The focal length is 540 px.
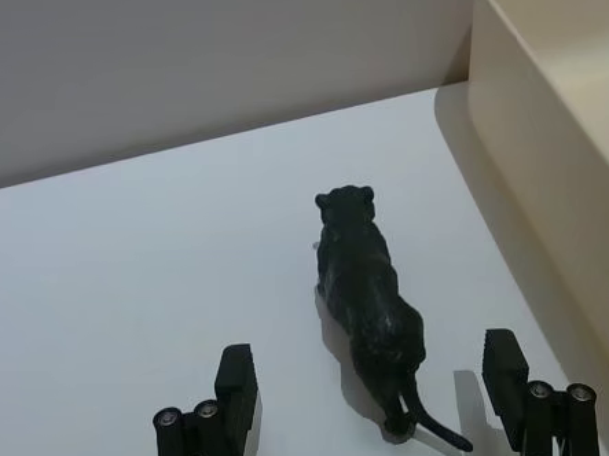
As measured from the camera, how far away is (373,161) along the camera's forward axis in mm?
251

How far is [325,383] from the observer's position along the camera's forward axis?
0.643ft

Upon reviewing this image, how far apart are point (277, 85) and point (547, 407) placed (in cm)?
18.0

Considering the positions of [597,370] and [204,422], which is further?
[597,370]

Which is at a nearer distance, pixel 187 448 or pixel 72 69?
pixel 187 448

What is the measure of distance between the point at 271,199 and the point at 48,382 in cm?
11.3

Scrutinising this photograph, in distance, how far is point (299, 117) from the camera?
272mm

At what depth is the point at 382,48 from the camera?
9.93 inches

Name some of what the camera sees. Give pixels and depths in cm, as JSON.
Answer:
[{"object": "black toy", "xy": [362, 286], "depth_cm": 17.1}]

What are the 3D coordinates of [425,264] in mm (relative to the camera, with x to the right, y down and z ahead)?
(50, 15, 220)

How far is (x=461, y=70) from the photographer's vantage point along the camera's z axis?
27.4cm

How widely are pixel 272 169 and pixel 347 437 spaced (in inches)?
4.87

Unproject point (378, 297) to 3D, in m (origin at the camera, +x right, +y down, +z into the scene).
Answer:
(0.023, 0.022, 0.167)

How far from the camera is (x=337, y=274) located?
18.0 cm

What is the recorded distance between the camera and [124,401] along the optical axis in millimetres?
195

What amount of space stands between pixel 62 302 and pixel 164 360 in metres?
0.049

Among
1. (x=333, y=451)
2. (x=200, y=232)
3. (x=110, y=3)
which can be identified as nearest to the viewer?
(x=333, y=451)

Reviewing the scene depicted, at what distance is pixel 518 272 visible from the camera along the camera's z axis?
21.7 cm
